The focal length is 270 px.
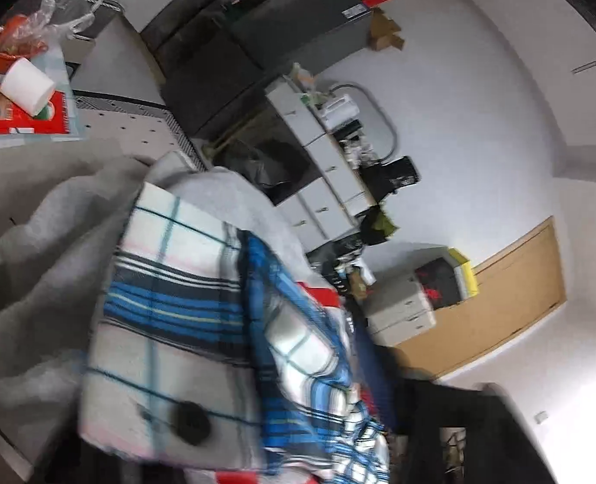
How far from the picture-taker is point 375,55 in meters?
1.528

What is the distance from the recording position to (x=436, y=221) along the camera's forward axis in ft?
5.740

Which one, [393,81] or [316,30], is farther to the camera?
[393,81]

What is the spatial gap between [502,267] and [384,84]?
1668 mm

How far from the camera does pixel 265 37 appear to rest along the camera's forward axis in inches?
47.38

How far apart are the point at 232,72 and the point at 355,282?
1414mm

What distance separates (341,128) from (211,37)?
42.01 inches

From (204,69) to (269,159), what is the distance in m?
0.737

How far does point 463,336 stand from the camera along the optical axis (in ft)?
6.238

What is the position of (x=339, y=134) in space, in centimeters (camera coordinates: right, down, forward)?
(22.8, -58.4, 135.3)

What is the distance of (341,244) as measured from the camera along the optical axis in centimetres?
158.8

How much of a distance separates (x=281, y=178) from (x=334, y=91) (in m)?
0.737

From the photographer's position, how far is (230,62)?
128.2 centimetres

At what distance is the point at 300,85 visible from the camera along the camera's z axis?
4.283 feet

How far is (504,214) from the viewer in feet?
5.228

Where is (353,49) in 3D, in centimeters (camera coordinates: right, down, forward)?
(38.9, -133.1, 146.1)

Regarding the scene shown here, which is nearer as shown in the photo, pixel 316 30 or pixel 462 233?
pixel 316 30

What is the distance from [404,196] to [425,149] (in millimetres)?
373

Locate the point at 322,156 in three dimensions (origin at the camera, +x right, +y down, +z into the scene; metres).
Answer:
(0.130, -0.455, 1.364)

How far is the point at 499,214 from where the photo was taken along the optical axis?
160.7 cm
